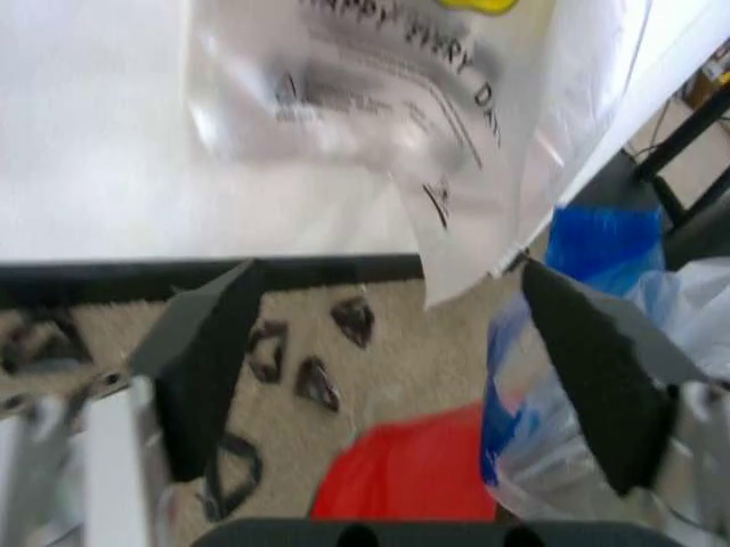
- Need the closer of the surface at 414,79 and the surface at 313,252 to the camera.
- The surface at 414,79 is closer.
- Depth to the surface at 368,370, please. I need it in meters. A rough figure will do.
- I'd estimate 0.51 m.
- Can you tell how far the surface at 315,203 is from the camera? I need it in meters. A rough figure will do.
- Maybe 0.41 m.
- Say which is nearer to the lens: the surface at 324,337 or the surface at 176,120.
- That would be the surface at 176,120.
- Quick one: depth of the surface at 347,70? I need it in meters. A rough figure will do.
- It's roughly 0.30 m from the lens.
- Estimate how far the surface at 176,120 lies from the surface at 313,252 in the physical scene. I need it in meters. A rough figure will do.
- Close to 0.22 m.
- Measure the straight-line distance from the surface at 315,203 to the surface at 324,337. I need it in meters. A rough figure will do.
- About 0.15 m, straight-line.
